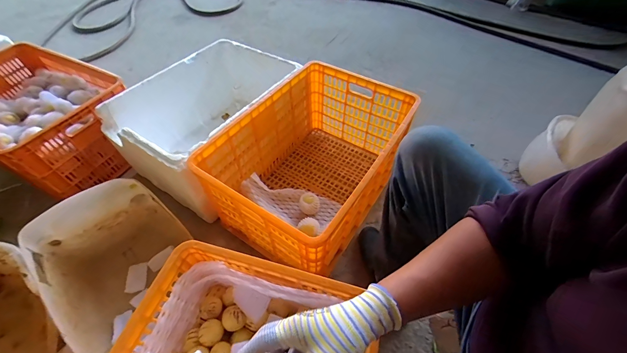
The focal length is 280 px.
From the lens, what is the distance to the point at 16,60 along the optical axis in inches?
42.91

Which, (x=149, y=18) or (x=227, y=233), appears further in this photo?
(x=149, y=18)

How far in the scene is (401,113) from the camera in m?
0.901

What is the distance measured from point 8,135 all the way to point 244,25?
138.3cm

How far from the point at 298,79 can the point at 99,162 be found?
0.774 meters

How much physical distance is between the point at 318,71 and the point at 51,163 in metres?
0.902

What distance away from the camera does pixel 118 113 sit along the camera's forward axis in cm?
91.5

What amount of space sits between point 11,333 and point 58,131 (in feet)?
1.873

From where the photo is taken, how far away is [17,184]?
3.429 feet

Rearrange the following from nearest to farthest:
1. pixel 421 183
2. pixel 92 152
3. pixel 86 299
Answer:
pixel 421 183, pixel 86 299, pixel 92 152

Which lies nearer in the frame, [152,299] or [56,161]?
[152,299]

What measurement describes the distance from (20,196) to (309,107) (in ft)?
3.745

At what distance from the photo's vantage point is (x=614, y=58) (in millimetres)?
1624

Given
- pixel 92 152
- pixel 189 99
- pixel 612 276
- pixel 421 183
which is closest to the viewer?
pixel 612 276

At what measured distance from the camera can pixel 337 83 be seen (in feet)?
3.126

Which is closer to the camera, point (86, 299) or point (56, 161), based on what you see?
point (86, 299)

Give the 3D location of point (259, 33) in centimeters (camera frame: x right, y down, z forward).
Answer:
(-33.5, -88.9, 172.0)

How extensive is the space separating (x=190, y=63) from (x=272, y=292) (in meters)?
0.905

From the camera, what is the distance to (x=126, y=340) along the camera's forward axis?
473 millimetres

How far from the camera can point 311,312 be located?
1.013 feet

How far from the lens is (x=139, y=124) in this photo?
0.988 metres

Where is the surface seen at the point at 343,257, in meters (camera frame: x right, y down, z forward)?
(0.096, 0.258, 0.876)

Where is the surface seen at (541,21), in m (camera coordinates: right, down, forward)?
(1.471, -1.001, 1.784)
